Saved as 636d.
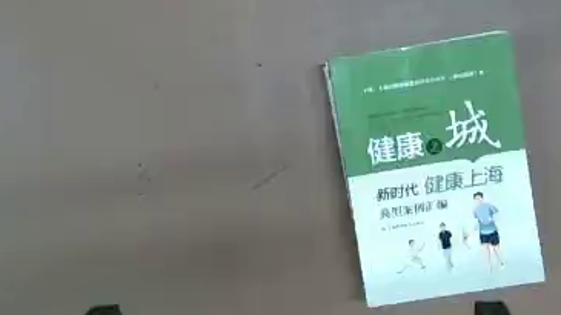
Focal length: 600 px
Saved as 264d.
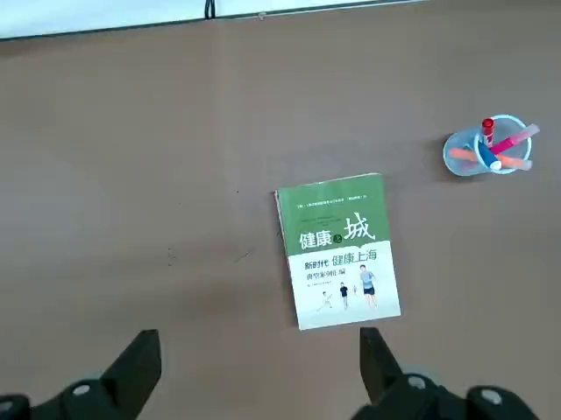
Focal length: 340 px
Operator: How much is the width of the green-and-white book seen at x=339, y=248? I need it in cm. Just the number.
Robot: 17.4
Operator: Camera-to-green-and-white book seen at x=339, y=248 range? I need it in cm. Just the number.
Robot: 56.3
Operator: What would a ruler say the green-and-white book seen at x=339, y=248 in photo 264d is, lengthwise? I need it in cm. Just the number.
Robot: 24.3
